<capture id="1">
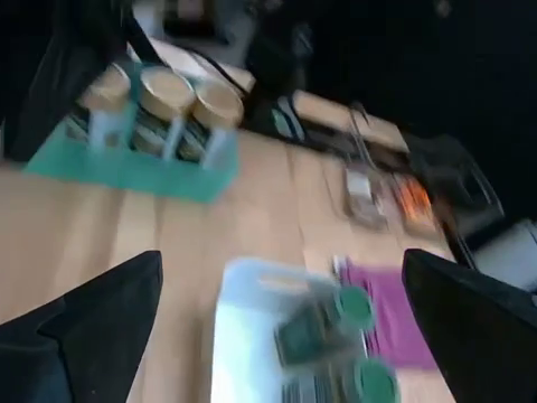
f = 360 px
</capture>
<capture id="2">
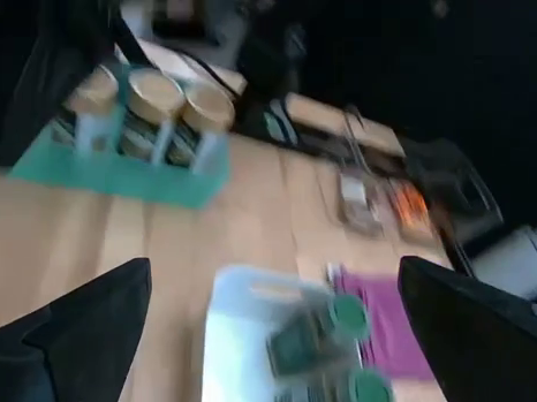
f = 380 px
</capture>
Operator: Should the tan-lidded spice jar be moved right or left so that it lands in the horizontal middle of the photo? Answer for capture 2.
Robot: right
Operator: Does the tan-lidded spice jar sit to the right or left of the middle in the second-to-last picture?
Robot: left
